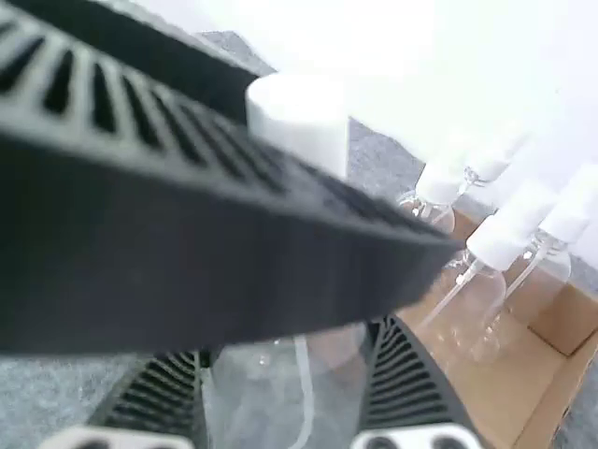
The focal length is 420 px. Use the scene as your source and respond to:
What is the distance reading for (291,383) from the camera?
9.9 centimetres

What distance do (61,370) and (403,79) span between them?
43.9 centimetres

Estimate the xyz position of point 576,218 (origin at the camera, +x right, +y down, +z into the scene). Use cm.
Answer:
(14.4, -0.4, 22.7)

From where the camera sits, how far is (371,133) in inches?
20.87

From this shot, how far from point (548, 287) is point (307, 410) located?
0.802 ft

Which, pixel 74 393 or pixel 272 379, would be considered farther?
pixel 74 393

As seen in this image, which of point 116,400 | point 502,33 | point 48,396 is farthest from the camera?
point 502,33

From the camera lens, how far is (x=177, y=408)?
88 mm

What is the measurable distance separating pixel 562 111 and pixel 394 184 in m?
0.170

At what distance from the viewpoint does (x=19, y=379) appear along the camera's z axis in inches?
8.77

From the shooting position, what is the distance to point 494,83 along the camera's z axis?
16.79 inches

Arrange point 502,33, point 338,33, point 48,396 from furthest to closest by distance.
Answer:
point 338,33
point 502,33
point 48,396

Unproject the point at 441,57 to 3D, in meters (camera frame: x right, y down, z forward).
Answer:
(0.143, -0.179, 0.451)

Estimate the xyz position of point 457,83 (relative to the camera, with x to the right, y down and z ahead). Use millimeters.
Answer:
(160, -151, 452)

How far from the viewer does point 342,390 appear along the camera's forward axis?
101mm

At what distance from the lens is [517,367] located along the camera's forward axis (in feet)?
0.979

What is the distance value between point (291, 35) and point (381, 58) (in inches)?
6.37

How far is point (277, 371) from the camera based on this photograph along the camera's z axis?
0.098 meters

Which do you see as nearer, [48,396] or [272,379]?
[272,379]

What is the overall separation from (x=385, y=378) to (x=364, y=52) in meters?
0.493

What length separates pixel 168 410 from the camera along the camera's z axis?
87 millimetres

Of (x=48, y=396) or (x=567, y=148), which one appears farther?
(x=567, y=148)

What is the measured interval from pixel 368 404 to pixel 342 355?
15 millimetres
